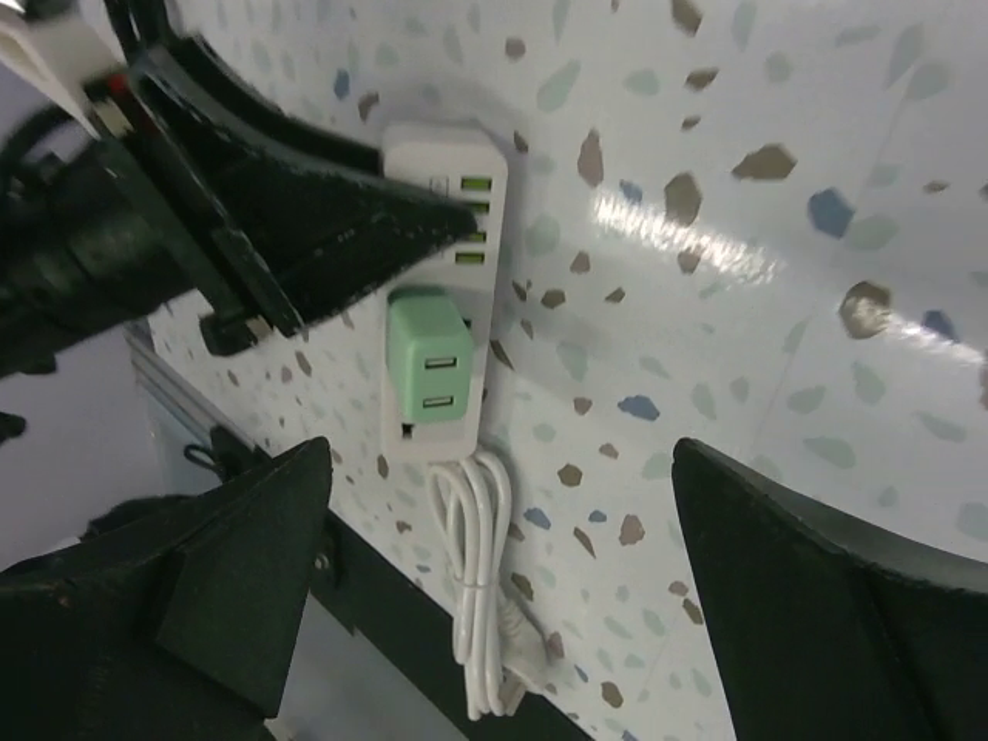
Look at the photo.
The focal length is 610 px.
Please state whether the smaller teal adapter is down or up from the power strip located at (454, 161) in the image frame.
down
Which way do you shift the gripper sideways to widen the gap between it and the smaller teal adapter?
right
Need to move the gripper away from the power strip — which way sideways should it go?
right
